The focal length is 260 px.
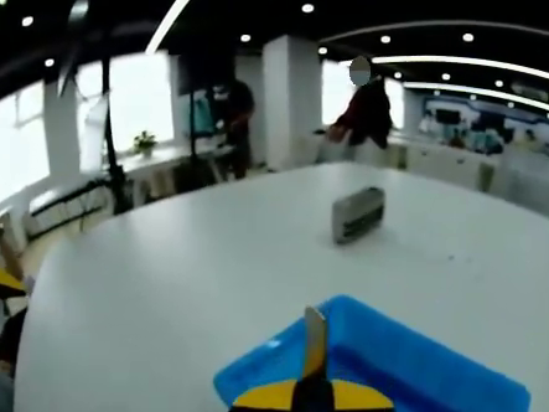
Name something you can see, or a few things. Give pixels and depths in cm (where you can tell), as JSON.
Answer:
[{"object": "container", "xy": [455, 402], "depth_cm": 11.2}, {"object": "tweezers", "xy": [315, 339]}, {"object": "grey block", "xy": [356, 212], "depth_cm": 38.5}]

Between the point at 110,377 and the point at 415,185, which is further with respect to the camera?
the point at 415,185

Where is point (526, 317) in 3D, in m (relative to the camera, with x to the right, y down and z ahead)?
(0.298, 0.119, 0.183)

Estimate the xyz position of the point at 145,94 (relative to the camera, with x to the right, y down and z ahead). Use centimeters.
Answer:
(-217.6, -191.4, 375.2)

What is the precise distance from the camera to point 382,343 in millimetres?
164

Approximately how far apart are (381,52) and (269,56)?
7.065 ft

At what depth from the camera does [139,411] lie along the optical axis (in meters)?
0.14

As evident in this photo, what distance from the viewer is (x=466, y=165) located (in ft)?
6.29

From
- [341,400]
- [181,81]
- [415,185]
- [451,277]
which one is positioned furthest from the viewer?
[181,81]

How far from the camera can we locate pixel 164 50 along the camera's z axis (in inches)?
144.13

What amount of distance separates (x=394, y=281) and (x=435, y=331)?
0.10 metres

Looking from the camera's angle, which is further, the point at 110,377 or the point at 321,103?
the point at 321,103

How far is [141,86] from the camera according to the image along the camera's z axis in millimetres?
3668

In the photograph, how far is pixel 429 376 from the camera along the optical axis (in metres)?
0.13

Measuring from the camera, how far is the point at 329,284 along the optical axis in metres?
0.30

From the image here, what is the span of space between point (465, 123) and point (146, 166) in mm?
5318

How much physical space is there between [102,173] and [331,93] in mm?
4913

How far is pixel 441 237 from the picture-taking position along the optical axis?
0.40 m
